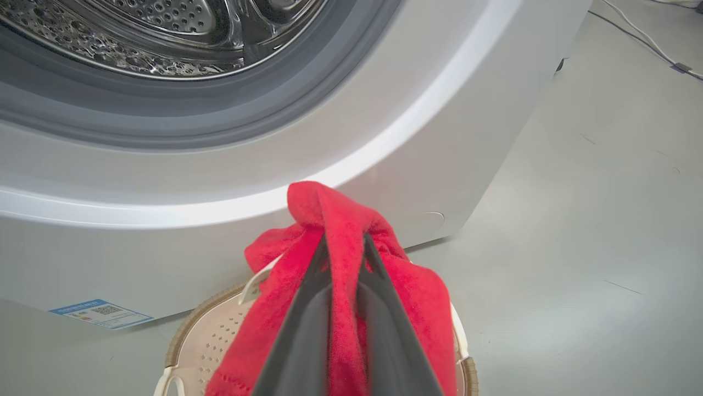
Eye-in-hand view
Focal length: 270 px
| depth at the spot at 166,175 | 0.22 metres |
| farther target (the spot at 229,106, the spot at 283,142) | the spot at 283,142 |
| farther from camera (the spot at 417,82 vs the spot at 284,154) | the spot at 284,154 |
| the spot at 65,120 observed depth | 0.17 metres |
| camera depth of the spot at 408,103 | 0.22 metres |
